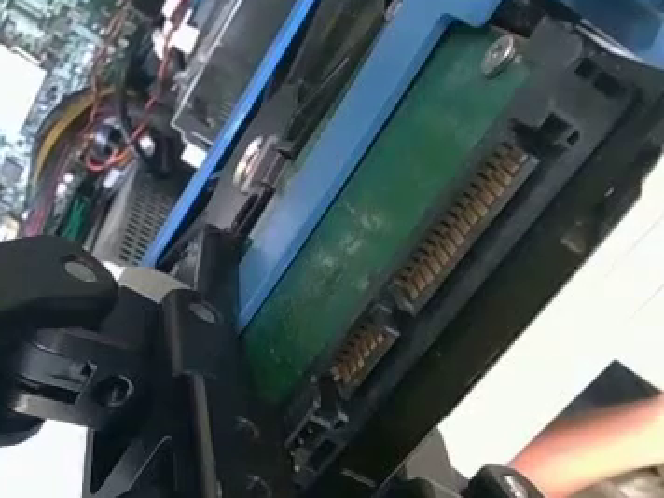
[request] Between point (x=179, y=461) and point (x=312, y=112), which is further from where the shot was taken? Reply in plain English.
[reply] For point (x=312, y=112) versus point (x=179, y=461), the deeper object is point (x=312, y=112).
[request] i need the depth for point (x=107, y=213)
Measure in cm. Reply in plain English.
[reply] The z-distance from the camera to point (x=107, y=213) is 39.0 centimetres.
[request] How far is point (x=131, y=194) from me, looking through this camera (cm)? Reply in plain English.
[reply] Measured from the camera, point (x=131, y=194) is 35.8 centimetres away.
